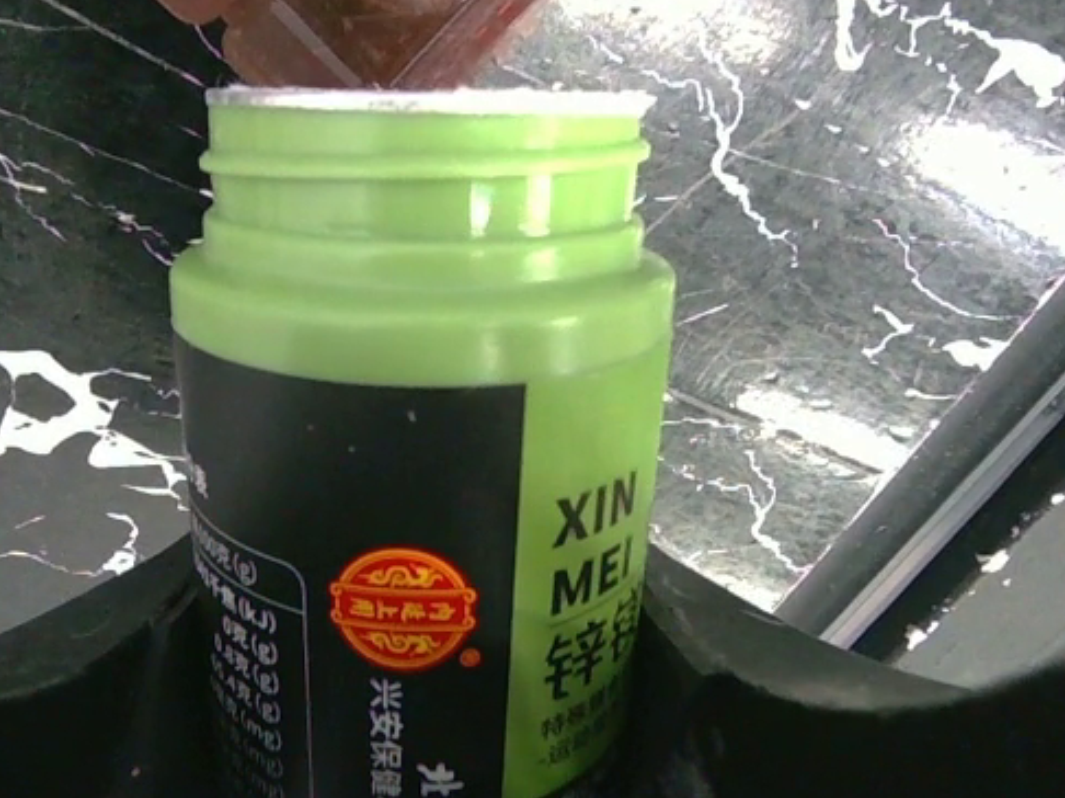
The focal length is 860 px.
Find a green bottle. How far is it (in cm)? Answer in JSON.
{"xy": [424, 297], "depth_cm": 7.0}
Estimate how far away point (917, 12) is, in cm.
13.6
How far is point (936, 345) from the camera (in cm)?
17.2
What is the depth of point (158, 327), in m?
0.147
